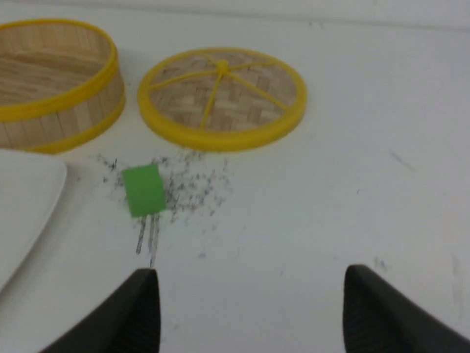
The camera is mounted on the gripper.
the green cube seen at (141, 177) how wide
35mm

Depth of the green cube seen at (141, 177) from the viewer?
432mm

How far is the basket seen at (24, 91) from where the picture was taken?
556mm

